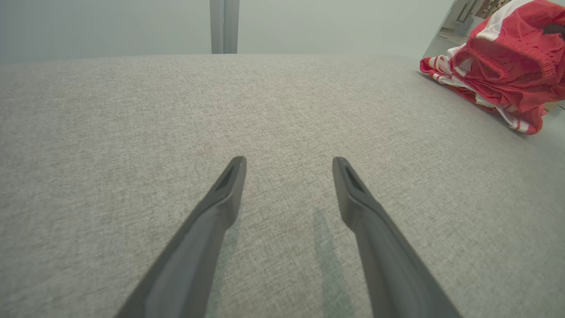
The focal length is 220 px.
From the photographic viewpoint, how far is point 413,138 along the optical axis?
0.658ft

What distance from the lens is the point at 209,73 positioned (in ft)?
0.75

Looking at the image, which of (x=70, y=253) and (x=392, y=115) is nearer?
(x=70, y=253)

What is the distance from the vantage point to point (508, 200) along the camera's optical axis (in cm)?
17.0

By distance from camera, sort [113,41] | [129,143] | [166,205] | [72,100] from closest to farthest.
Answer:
[166,205]
[129,143]
[72,100]
[113,41]

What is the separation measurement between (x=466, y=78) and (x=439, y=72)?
0.05m

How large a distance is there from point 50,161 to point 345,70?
0.33m

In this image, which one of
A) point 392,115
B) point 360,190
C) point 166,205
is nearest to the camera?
point 360,190

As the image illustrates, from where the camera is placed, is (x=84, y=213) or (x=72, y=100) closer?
(x=84, y=213)

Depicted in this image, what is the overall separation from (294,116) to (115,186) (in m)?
0.14

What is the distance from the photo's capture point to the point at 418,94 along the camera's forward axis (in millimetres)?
291

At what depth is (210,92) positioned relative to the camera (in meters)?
0.20

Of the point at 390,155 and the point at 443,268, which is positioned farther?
the point at 390,155

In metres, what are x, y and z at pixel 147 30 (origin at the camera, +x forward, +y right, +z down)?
(0.462, -0.300, -0.270)

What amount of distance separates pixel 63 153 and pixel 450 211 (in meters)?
0.25

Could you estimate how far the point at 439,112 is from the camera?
0.26 metres

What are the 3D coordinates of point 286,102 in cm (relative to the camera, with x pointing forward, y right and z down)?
(20.5, 0.3, -4.7)

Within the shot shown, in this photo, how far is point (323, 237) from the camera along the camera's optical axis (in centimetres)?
11.3

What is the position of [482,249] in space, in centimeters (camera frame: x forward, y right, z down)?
(13.0, 12.7, 6.2)

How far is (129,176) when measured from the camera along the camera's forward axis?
0.383 feet

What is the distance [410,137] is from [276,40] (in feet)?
1.83

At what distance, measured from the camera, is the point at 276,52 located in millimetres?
660

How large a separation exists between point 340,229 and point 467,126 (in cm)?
24.1
